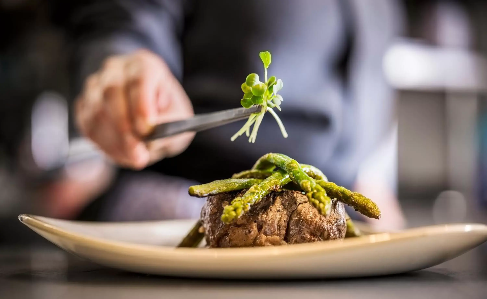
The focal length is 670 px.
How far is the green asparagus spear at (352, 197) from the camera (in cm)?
39.6
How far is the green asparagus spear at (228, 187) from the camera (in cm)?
40.2
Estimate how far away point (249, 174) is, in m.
0.437
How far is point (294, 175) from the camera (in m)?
0.393
